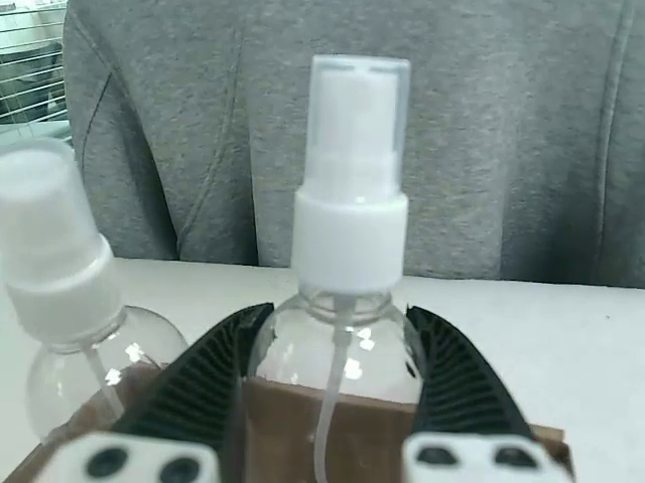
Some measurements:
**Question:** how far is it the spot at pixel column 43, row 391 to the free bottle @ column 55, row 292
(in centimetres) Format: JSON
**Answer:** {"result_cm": 3.2}

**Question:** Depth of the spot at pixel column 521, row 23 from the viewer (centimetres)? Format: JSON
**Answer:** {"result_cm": 22.3}

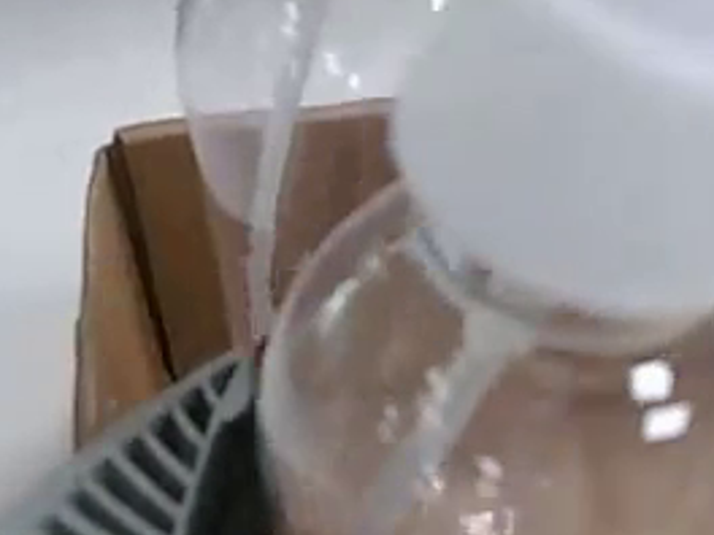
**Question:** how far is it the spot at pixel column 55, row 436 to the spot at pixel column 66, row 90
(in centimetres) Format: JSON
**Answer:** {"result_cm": 8.7}

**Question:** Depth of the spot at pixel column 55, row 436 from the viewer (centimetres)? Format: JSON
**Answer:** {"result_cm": 19.5}

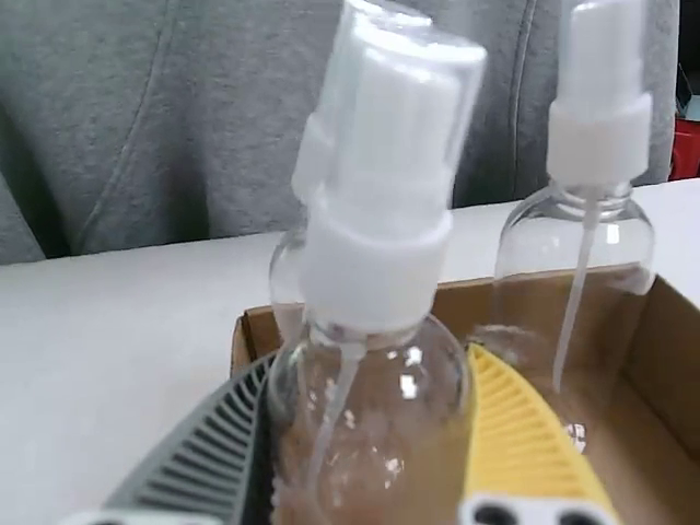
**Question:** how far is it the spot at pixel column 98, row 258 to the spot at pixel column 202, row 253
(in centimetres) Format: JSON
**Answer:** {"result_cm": 6.0}

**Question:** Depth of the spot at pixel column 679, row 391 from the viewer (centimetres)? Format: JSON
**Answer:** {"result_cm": 18.3}

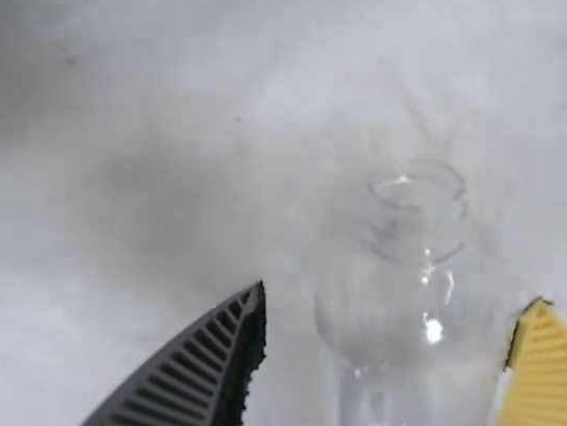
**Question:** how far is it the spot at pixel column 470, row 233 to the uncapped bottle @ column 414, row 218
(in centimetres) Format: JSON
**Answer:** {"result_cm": 1.6}

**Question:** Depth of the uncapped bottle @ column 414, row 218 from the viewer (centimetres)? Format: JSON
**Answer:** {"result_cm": 12.2}

